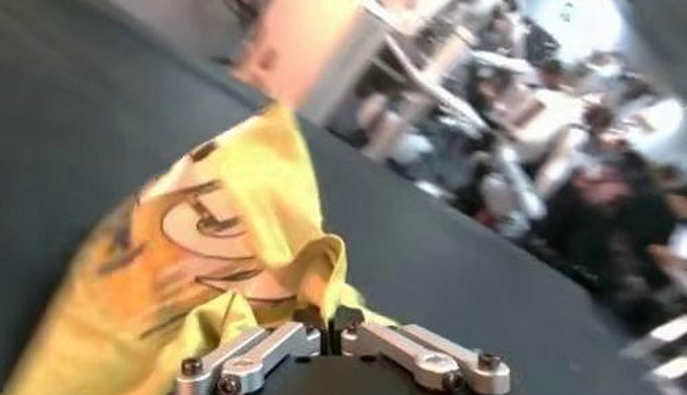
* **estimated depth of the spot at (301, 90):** 130 centimeters
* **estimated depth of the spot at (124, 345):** 23 centimeters
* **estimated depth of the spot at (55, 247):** 26 centimeters
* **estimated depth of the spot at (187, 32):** 257 centimeters
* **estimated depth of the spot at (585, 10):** 651 centimeters
